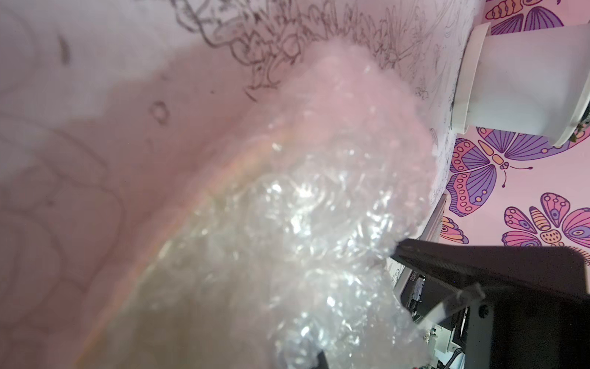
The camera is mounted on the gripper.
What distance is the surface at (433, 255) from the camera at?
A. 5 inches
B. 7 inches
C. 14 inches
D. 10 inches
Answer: A. 5 inches
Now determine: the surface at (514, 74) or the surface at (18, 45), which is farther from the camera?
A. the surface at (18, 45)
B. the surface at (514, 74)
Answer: B. the surface at (514, 74)
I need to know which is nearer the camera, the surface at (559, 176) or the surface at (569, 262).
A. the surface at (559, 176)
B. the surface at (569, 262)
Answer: B. the surface at (569, 262)
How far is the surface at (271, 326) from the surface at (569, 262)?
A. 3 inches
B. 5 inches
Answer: B. 5 inches
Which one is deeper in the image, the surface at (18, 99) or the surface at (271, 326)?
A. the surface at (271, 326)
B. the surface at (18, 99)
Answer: A. the surface at (271, 326)
